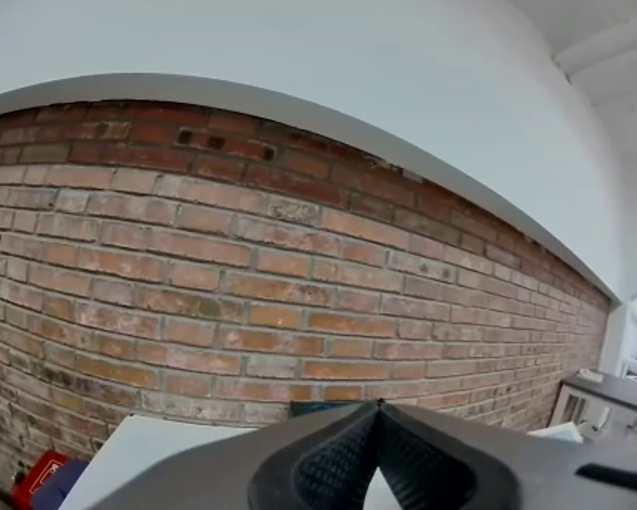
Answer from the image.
### Work out which of point x=461, y=425 and point x=178, y=202 is closer to the camera.
point x=461, y=425

### Quick one: depth of point x=437, y=304? (Unit: inches)
22.4 inches

### Depth reading at point x=189, y=238? (Unit: inches)
18.6 inches

### what is distance of point x=355, y=396 to the camera
(Unit: inches)
19.7 inches

